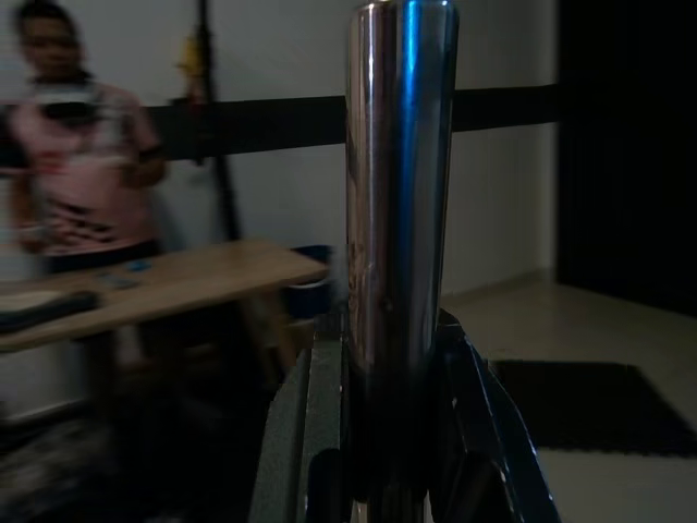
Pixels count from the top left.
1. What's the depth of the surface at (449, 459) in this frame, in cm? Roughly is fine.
7 centimeters.
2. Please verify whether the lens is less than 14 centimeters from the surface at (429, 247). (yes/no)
Yes.
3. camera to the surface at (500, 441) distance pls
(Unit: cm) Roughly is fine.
6 centimeters.
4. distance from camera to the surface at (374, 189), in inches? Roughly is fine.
3 inches.
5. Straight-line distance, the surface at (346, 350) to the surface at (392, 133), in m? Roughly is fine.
0.04 meters.
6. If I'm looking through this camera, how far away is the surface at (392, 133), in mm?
65 millimeters.
